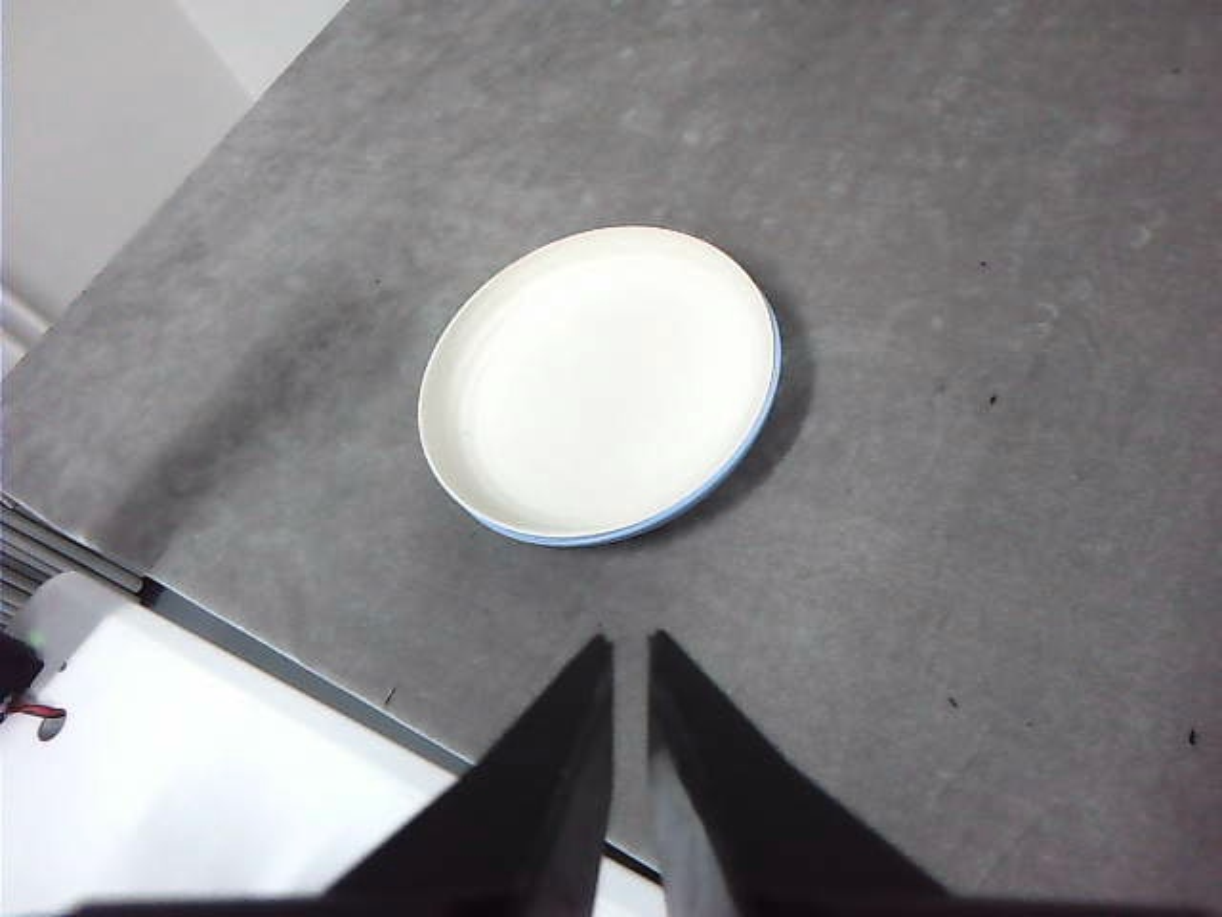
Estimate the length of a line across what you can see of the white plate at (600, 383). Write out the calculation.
Real size ≈ 19.8 cm
Edges: (472, 513), (728, 256)
Apparent size = √((728 - 472)² + (513 - 256)²) = 363 px
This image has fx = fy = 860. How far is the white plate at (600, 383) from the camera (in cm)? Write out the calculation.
Depth = focal length · real size / apparent size = 860 · 19.8 / 363 = 46.9 cm
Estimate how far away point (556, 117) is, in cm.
67.0
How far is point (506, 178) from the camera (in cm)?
64.9
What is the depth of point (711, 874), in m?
0.079
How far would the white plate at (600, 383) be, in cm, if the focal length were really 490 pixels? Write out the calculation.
Depth = focal length · real size / apparent size = 490 · 19.8 / 363 = 26.7 cm
